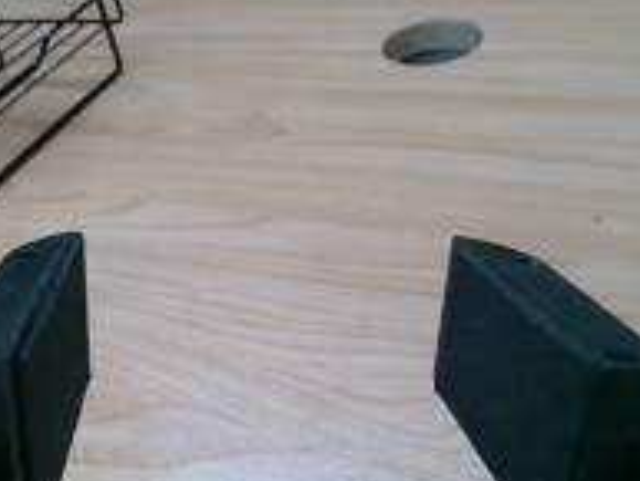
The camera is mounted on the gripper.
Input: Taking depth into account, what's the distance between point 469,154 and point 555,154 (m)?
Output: 0.032
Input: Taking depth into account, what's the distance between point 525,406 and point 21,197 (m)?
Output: 0.312
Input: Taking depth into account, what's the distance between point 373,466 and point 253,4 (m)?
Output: 0.346
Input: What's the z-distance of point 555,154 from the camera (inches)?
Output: 11.9
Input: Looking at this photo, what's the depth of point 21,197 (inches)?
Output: 13.5
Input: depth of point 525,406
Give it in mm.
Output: 84
